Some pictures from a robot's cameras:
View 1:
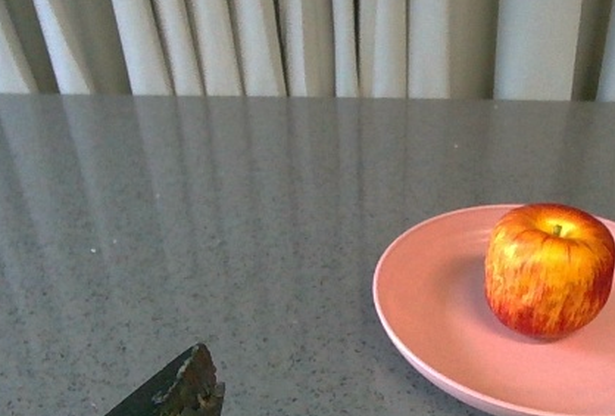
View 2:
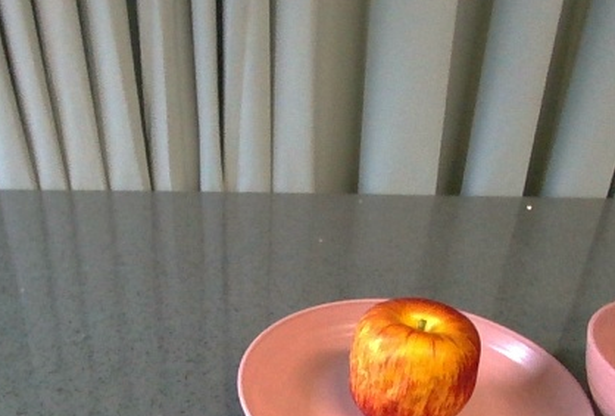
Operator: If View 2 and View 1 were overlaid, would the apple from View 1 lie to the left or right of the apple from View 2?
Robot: right
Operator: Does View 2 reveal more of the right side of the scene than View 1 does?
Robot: yes
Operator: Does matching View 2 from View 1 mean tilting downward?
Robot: no
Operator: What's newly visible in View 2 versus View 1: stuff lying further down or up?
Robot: up
